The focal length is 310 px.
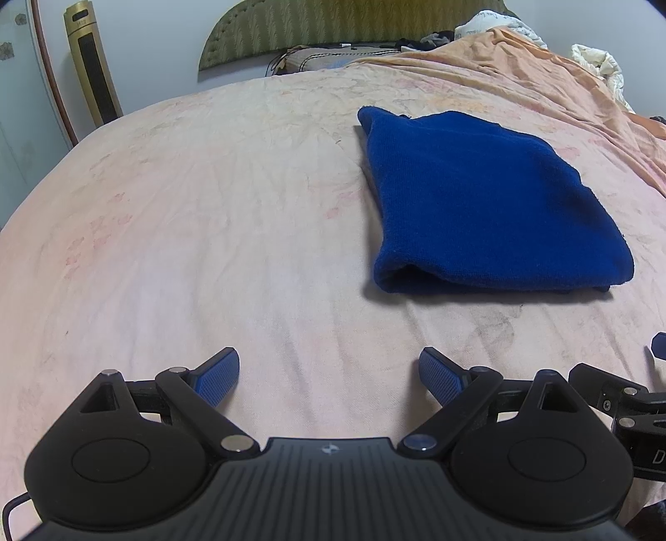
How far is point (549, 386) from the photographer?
0.235ft

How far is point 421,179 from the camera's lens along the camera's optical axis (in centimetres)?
20.8

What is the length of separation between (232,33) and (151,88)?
45.4cm

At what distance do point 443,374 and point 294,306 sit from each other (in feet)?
0.329

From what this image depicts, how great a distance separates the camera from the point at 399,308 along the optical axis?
0.180 metres

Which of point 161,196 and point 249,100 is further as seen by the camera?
point 249,100

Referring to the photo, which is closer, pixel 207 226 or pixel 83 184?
pixel 207 226

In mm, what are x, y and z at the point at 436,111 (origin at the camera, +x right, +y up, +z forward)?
(163, 240, 394)

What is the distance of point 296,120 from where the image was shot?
39.7 cm

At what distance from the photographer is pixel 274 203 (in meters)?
0.262

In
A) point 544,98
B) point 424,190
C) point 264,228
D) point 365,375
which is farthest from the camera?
point 544,98

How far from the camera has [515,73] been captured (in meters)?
0.533

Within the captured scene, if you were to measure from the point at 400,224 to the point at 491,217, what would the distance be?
0.235 ft

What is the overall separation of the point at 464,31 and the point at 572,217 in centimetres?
86.2

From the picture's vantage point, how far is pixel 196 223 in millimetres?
255

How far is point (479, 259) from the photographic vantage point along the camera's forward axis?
0.546 feet

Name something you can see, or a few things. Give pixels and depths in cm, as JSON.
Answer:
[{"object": "bed", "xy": [208, 208], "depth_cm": 26.9}]

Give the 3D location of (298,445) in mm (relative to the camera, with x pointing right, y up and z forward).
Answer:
(-6, -35, 57)
